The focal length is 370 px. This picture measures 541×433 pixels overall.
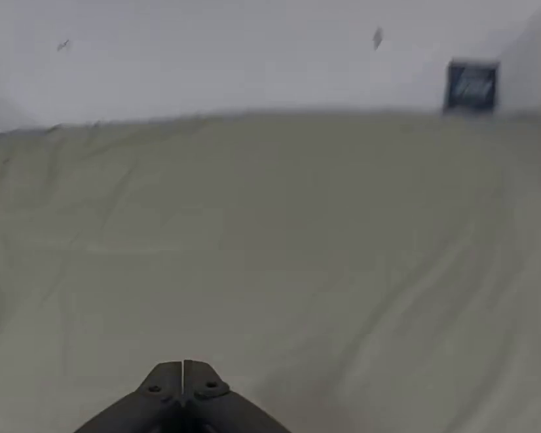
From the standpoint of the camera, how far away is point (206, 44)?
1012mm

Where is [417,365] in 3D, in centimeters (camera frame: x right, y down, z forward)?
(15.6, 14.9, 35.1)

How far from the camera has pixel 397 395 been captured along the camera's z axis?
32.5cm

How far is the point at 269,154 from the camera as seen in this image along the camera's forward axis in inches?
30.13

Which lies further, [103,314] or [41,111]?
[41,111]

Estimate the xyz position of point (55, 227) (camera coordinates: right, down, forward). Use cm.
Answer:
(-36.3, 2.1, 55.8)

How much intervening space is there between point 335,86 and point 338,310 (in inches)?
32.17

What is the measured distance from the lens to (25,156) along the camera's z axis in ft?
2.83

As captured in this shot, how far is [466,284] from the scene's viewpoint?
0.43m

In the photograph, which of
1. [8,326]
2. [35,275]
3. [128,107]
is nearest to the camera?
[8,326]

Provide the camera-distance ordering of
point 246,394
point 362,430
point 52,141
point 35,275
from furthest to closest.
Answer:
point 52,141, point 35,275, point 246,394, point 362,430

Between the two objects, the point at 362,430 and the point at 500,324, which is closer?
the point at 362,430

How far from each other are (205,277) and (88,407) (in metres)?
0.21

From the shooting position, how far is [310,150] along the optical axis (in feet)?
2.55

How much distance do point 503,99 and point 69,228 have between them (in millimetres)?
1257

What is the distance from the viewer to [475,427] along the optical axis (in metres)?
0.29

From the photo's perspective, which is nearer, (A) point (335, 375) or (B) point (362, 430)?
(B) point (362, 430)

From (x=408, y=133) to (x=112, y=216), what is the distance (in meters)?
0.68

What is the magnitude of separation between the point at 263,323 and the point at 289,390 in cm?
8.6

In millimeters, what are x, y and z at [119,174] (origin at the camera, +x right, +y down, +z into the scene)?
(-310, -88, 721)

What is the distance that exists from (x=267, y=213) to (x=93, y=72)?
87.8 cm

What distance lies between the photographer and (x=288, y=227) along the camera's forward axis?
0.55 meters

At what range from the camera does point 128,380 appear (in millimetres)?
334
